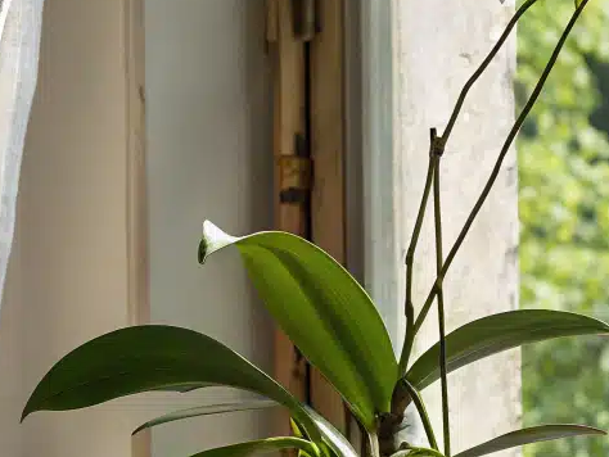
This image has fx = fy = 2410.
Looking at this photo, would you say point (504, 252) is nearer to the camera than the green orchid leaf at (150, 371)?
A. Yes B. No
B

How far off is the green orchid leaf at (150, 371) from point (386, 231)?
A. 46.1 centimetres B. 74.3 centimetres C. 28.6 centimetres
C

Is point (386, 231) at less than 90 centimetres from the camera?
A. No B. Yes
A

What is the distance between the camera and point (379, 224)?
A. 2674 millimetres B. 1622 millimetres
B

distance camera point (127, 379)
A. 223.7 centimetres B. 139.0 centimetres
B

